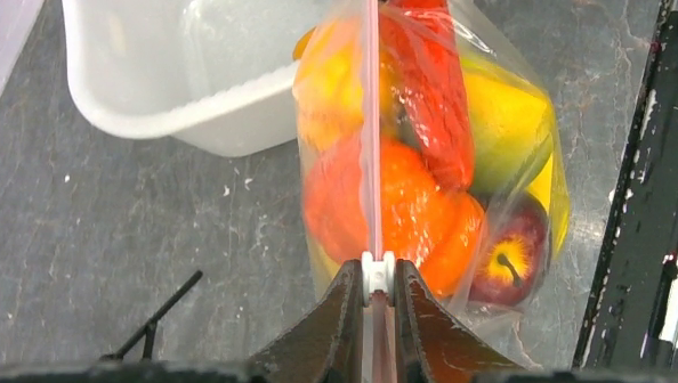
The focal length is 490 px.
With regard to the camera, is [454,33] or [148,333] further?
[148,333]

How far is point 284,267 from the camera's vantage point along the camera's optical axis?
0.466 meters

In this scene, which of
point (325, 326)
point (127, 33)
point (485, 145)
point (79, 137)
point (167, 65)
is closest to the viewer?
point (325, 326)

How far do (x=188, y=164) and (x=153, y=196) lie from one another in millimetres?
50

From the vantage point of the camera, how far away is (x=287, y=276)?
463mm

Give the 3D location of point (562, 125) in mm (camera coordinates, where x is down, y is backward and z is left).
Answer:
(-57, -416, -195)

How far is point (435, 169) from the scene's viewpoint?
0.186 m

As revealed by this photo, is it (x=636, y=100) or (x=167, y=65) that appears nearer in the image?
(x=636, y=100)

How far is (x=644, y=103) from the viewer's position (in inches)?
15.79

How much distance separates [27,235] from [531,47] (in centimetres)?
56.6

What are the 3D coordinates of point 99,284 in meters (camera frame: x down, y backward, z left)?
(0.096, -0.527, 0.244)

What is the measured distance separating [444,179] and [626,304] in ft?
0.897

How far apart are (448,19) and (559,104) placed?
25.0 centimetres

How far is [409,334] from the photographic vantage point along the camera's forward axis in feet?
0.286

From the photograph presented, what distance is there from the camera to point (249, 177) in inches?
19.80

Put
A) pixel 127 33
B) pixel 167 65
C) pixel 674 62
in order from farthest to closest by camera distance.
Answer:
1. pixel 167 65
2. pixel 127 33
3. pixel 674 62

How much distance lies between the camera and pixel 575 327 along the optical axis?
0.373 m

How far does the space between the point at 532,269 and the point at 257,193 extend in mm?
314

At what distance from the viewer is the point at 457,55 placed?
20.9 cm

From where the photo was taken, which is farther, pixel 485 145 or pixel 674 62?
pixel 674 62

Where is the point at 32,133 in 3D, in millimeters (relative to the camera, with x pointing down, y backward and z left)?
(-67, -612, 356)

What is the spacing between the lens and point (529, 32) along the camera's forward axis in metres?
0.448

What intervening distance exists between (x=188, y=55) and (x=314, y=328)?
0.519 meters
